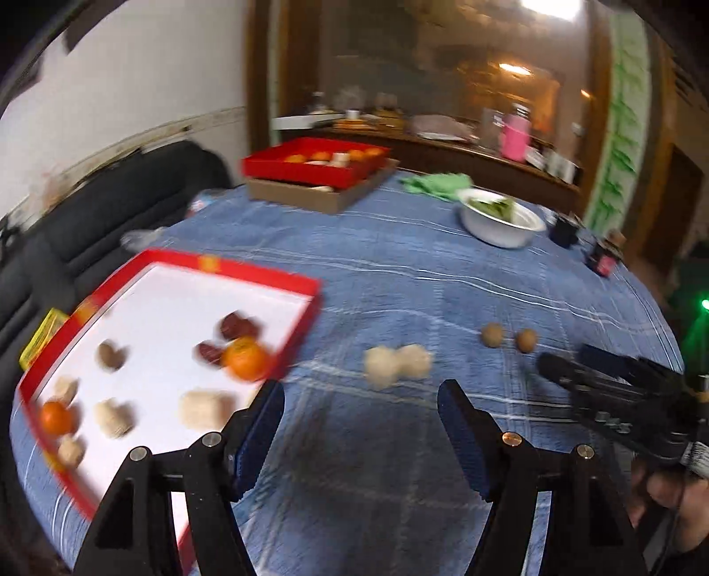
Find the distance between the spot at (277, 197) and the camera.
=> about 17.3 inches
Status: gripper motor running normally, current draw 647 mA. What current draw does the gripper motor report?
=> 647 mA
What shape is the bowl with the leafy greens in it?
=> Round
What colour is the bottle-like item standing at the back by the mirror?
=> Pink
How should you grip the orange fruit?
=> Gently, so it isn't squashed
